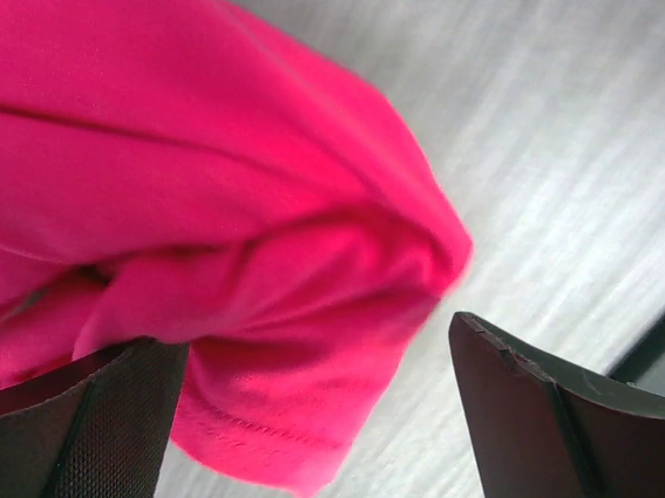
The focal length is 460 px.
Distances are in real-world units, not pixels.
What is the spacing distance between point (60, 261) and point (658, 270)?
20.3cm

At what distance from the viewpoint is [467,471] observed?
20.8 centimetres

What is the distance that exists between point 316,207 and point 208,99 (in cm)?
4.0

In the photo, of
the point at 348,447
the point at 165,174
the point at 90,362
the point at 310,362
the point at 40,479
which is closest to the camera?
the point at 40,479

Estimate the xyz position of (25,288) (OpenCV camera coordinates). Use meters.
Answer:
(-0.086, 0.011, 0.128)

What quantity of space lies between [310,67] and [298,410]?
0.108 metres

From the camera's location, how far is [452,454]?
0.201 m

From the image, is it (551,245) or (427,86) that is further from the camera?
(551,245)

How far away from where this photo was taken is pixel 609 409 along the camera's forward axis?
6.8 centimetres

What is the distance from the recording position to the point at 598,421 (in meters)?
0.069

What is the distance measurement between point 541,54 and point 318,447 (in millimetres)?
147

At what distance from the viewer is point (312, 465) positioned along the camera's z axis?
0.170m

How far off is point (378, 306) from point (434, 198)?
3.7 cm

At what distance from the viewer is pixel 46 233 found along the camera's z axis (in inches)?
4.64

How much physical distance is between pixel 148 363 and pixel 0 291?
0.051 m

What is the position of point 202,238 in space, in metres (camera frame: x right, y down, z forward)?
(-0.036, -0.003, 0.127)

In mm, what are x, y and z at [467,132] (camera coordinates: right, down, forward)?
(40, -34, 137)

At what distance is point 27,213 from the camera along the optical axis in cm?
11.4

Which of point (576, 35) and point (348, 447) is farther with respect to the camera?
point (348, 447)

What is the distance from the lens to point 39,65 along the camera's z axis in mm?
106

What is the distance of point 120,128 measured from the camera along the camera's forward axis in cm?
11.4

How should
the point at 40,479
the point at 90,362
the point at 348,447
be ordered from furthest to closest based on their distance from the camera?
1. the point at 348,447
2. the point at 90,362
3. the point at 40,479

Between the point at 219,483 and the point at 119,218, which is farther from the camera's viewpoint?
the point at 219,483
